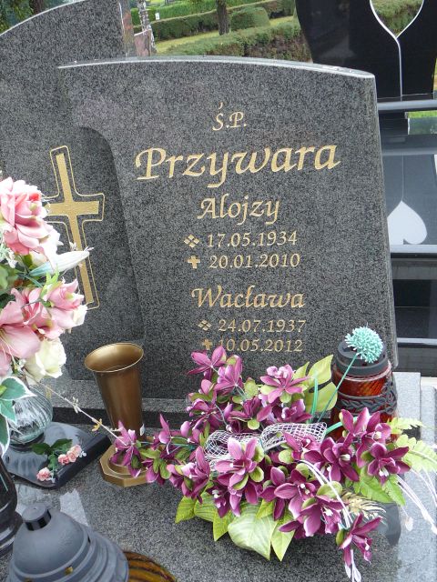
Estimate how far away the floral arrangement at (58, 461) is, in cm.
163.7
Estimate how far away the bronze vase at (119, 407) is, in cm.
162.4
